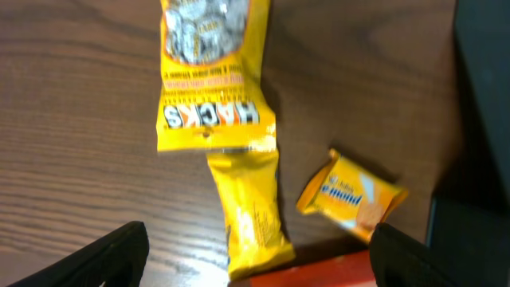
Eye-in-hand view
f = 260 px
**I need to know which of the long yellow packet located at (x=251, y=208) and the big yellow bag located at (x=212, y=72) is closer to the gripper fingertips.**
The hand is nearer to either the long yellow packet located at (x=251, y=208) or the big yellow bag located at (x=212, y=72), and that one is the long yellow packet.

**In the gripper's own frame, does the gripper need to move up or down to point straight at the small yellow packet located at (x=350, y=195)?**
To aim directly at the small yellow packet located at (x=350, y=195), the end effector must shift, in its own frame, down.

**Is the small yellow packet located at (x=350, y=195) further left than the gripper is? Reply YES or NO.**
NO

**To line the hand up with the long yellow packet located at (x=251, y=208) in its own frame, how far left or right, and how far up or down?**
Aligning the claw with the long yellow packet located at (x=251, y=208) in the gripper's frame takes 4 mm left and 73 mm down.

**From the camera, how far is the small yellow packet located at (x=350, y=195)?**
Looking through the camera, the small yellow packet located at (x=350, y=195) is about 225 mm away.

